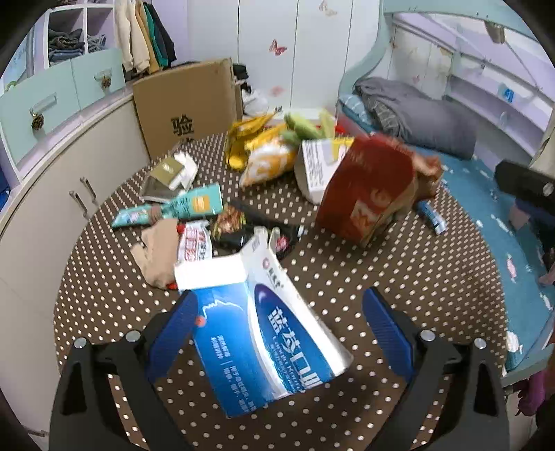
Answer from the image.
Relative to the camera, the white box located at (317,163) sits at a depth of 21.0cm.
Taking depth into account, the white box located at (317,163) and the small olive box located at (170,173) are 16.6cm apart.
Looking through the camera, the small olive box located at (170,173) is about 21.7cm away.
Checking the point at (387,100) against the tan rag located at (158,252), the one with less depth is the tan rag located at (158,252).
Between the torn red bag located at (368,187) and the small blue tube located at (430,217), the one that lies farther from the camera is the small blue tube.
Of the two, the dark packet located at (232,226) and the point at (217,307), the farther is the dark packet located at (232,226).
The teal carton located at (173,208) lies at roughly 20.0cm from the camera.
